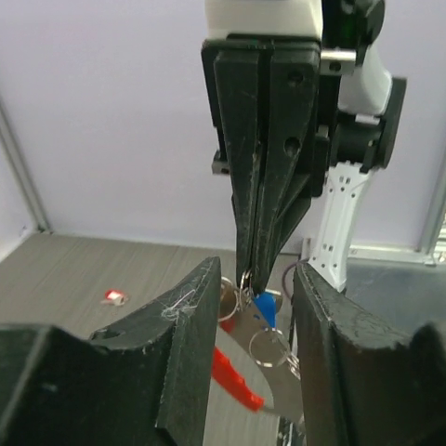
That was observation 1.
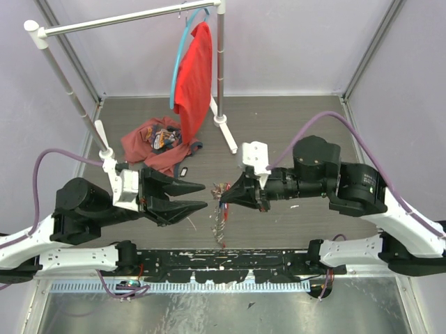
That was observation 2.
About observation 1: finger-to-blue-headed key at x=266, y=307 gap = 5.6 cm
